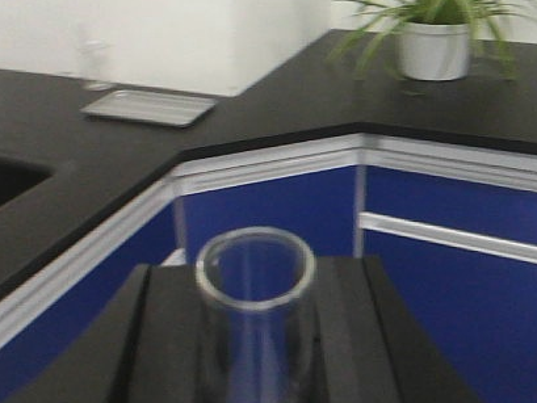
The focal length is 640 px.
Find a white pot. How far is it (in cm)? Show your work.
Pixel: (432, 50)
Edge pixels: (398, 52), (469, 52)
Span in pixels = 469 - 398 = 71 px
Real span ≈ 14.9 cm
Depth = focal length * real span / span in pixels = 640 * 14.9 / 71 = 134.3 cm
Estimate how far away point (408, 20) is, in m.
1.41
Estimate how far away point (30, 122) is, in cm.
122.3
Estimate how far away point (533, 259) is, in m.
1.20
